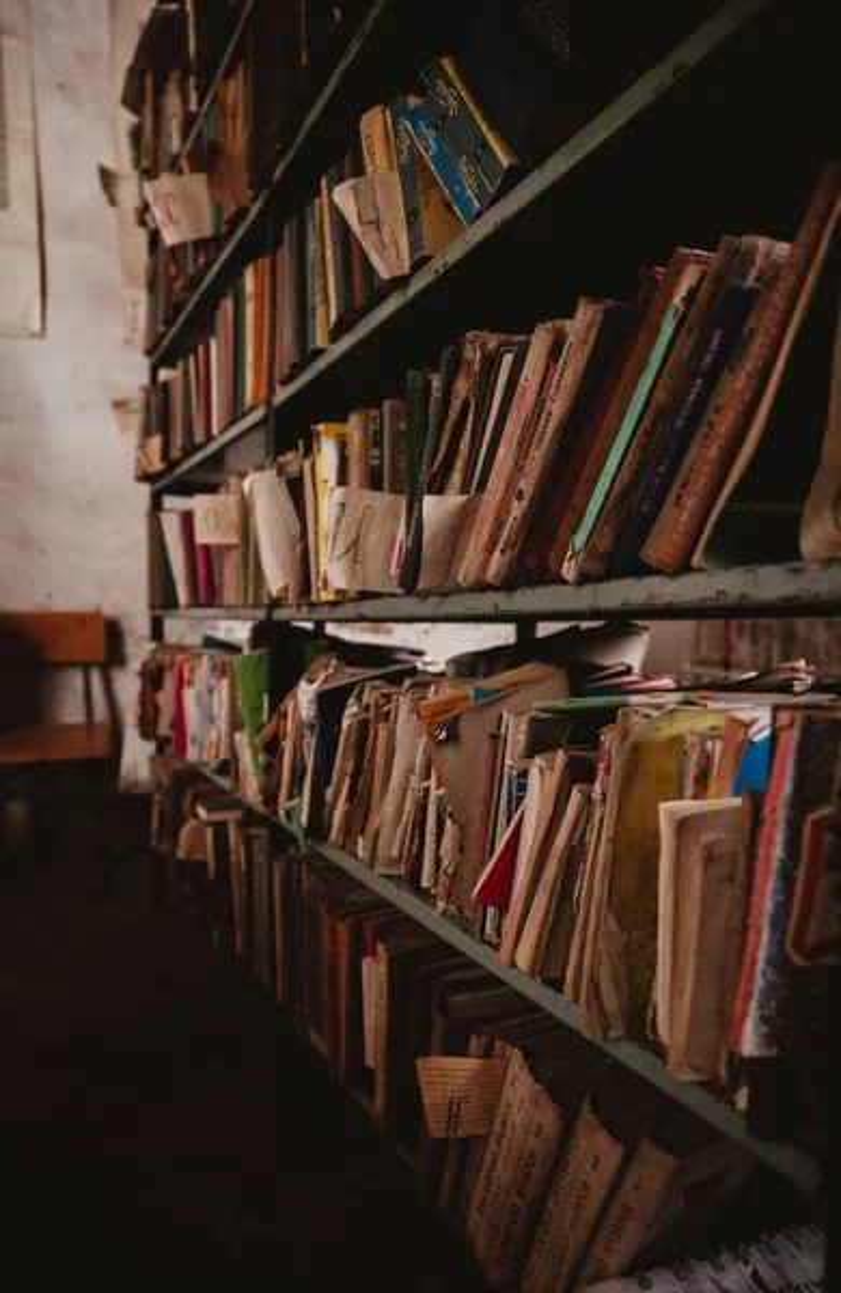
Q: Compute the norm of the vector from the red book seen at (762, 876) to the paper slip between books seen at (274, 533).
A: 100.7 cm
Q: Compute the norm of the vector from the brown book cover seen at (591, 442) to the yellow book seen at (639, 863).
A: 34.8 cm
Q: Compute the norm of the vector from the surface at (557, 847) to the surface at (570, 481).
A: 31.1 cm
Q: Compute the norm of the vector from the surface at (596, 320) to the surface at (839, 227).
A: 22.1 cm
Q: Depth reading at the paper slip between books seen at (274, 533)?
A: 158.0 cm
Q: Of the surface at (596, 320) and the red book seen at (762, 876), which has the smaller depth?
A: The red book seen at (762, 876)
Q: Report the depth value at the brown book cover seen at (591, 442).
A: 93.7 cm
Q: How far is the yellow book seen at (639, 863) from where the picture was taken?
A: 84.8 cm
